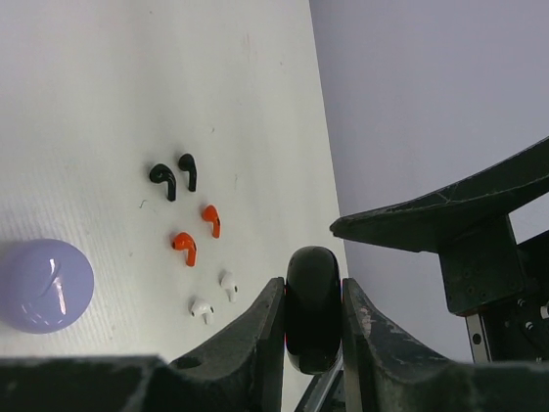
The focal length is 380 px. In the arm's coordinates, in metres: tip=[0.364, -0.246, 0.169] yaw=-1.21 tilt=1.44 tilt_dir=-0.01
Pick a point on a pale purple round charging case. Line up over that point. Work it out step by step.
Pale purple round charging case: pixel (46, 276)
Going straight down, the gripper lands at: (62, 301)
Gap right in the picture ≈ -0.011 m
Gap up in the picture ≈ 0.011 m
Picture right, in the arm's axes = (cos(yaw), sin(yaw)) = (cos(-1.21), sin(-1.21)) = (0.353, -0.936)
Picture up, in the arm's axes = (-sin(yaw), cos(yaw)) = (0.936, 0.353)
Move = gap right · picture right + gap up · picture up = -0.011 · (0.353, -0.936) + 0.011 · (0.936, 0.353) = (0.006, 0.014) m
Target = tip + move = (0.364, -0.246) + (0.006, 0.014) = (0.370, -0.232) m
Distance to move = √(0.006² + 0.014²) = 0.015 m
Lined up before moving (within 0.02 m)? 0.015 < 0.02, so yes
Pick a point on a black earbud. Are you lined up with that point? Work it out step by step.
Black earbud: pixel (161, 173)
Going straight down, the gripper lands at: (62, 301)
Gap right in the picture ≈ 0.067 m
Gap up in the picture ≈ 0.105 m
Picture right, in the arm's axes = (cos(yaw), sin(yaw)) = (cos(-1.21), sin(-1.21)) = (0.353, -0.936)
Picture up, in the arm's axes = (-sin(yaw), cos(yaw)) = (0.936, 0.353)
Move = gap right · picture right + gap up · picture up = 0.067 · (0.353, -0.936) + 0.105 · (0.936, 0.353) = (0.122, -0.026) m
Target = tip + move = (0.364, -0.246) + (0.122, -0.026) = (0.486, -0.272) m
Distance to move = √(0.122² + (-0.026)²) = 0.125 m
Lined up (within 0.02 m)? 0.125 ≥ 0.02, so no
